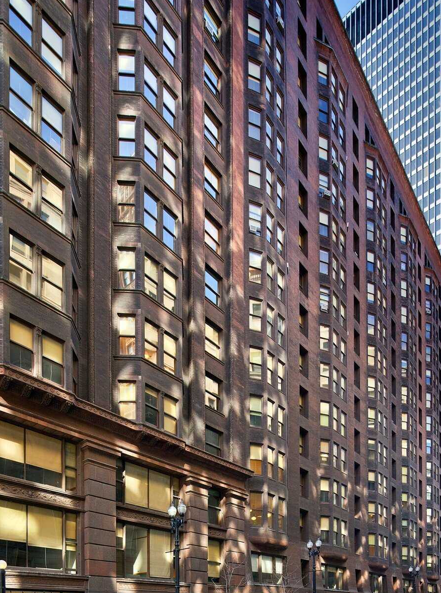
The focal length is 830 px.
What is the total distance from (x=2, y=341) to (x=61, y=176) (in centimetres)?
883

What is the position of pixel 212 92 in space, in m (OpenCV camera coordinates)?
(-0.55, -13.45, 54.91)

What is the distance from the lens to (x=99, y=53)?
41.2 meters

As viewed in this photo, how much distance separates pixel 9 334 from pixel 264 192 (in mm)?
32476

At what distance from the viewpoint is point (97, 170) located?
40.1 m

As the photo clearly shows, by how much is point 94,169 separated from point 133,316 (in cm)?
731

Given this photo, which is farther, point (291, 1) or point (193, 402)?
point (291, 1)

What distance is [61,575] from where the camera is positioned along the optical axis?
32702 mm

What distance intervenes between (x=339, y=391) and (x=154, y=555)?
38.0 metres

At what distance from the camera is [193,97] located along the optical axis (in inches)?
2009

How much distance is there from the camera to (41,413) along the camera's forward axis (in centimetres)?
3250

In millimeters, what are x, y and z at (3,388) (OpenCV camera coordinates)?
(-7860, 3340, 30082)

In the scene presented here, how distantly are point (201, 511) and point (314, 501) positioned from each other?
2280 cm

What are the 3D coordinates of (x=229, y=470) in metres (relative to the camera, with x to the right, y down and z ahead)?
(0.57, 10.46, 49.52)

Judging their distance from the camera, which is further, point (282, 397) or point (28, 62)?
point (282, 397)

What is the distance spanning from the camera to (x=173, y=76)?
48001 mm

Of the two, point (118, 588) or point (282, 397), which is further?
point (282, 397)

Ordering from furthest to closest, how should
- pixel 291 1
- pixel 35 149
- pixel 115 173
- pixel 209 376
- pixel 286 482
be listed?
pixel 291 1 > pixel 286 482 > pixel 209 376 > pixel 115 173 > pixel 35 149

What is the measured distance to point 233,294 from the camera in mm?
54287

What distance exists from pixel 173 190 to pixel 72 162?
1014 centimetres

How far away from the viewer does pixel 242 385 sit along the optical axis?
53912 millimetres

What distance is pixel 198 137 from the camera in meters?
51.2

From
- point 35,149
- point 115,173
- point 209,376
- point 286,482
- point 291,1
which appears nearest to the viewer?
point 35,149
